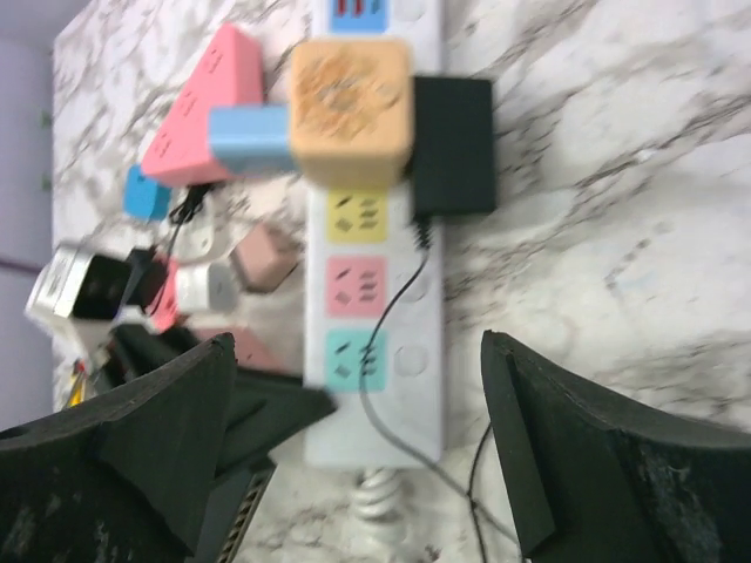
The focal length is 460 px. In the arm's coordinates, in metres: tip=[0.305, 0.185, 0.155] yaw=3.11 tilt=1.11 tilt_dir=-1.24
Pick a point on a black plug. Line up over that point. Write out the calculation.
Black plug: at (452, 146)
Spot straight below the gripper: (515, 340)
Error right in the picture: about -0.003 m
Error up in the picture: about 0.094 m
Picture right, in the arm's axes = (cos(yaw), sin(yaw)) = (cos(3.11), sin(3.11)) = (-1.000, 0.032)
Picture up, in the arm's axes = (-sin(yaw), cos(yaw)) = (-0.032, -1.000)
Move = error right * picture right + error up * picture up = -0.003 * (-1.000, 0.032) + 0.094 * (-0.032, -1.000) = (0.000, -0.094) m
Goal = tip + move = (0.305, 0.185) + (0.000, -0.094) = (0.305, 0.091) m
Distance to move = sqrt(0.000^2 + (-0.094)^2) = 0.094 m
Lined up to begin with (within 0.02 m)? 0.094 >= 0.02, so no
